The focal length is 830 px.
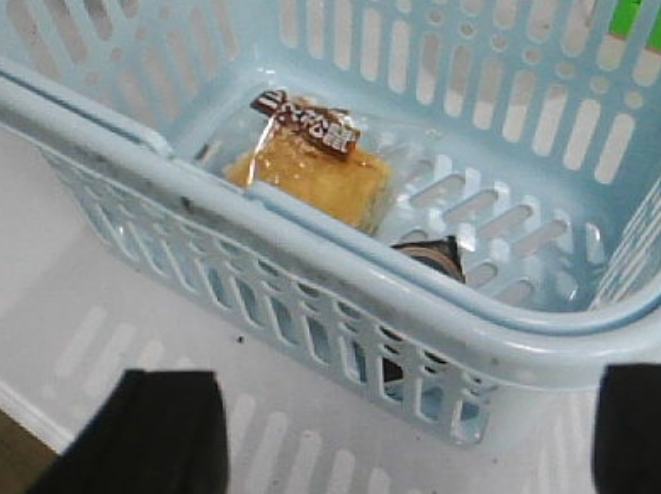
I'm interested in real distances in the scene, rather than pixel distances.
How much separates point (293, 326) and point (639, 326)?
20.6 cm

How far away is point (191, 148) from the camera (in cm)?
50.3

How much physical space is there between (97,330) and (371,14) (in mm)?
231

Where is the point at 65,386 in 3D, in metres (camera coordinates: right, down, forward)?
(-0.131, 0.069, 0.434)

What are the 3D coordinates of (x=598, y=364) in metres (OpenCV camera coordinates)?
(0.076, 0.033, 0.234)

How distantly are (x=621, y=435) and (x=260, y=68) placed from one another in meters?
0.46

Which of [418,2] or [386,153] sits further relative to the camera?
[386,153]

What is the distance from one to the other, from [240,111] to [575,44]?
0.21 meters

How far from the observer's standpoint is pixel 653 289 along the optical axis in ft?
0.79

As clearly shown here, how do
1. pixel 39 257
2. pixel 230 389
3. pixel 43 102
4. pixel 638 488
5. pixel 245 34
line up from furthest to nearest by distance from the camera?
pixel 245 34 → pixel 39 257 → pixel 230 389 → pixel 43 102 → pixel 638 488

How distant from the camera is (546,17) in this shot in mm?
411

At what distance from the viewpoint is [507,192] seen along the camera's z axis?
1.576 feet

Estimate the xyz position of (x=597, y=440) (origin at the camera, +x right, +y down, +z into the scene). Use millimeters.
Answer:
(36, 26, 111)

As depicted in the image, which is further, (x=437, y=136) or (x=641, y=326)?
(x=437, y=136)

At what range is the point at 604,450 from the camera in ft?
0.35

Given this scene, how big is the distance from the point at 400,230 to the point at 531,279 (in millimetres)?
77

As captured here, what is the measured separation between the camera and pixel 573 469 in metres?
0.40

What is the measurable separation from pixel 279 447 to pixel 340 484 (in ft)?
0.11

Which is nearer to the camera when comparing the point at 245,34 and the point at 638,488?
the point at 638,488

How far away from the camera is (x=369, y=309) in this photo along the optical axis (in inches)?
10.08

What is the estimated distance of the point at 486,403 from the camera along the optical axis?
1.081 feet

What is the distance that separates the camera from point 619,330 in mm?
235

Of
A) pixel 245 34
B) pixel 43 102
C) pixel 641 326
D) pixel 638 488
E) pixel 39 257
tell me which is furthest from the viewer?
pixel 245 34
